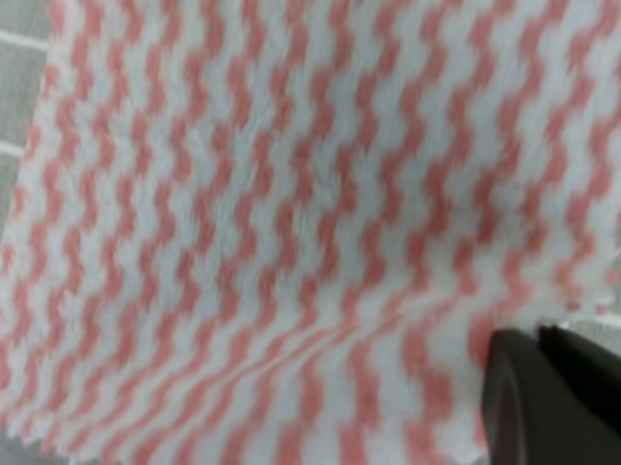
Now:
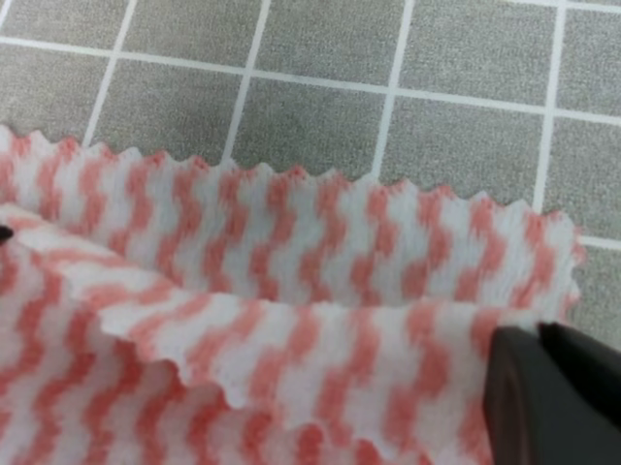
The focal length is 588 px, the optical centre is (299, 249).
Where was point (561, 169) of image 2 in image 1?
out of view
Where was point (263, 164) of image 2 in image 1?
out of view
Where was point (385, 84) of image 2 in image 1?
out of view
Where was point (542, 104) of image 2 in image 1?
out of view
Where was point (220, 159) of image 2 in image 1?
out of view
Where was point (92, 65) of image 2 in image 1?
out of view
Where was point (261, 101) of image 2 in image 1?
out of view
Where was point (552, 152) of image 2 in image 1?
out of view
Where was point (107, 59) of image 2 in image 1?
out of view
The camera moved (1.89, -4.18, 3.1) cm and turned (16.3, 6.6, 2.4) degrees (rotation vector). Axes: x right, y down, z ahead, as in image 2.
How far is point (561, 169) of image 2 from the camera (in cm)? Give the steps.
Same point in image 1: out of view, so can't triangulate
Estimated depth ≈ 17.8 cm
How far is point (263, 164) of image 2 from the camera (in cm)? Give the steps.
Same point in image 1: out of view, so can't triangulate
Estimated depth ≈ 18.9 cm
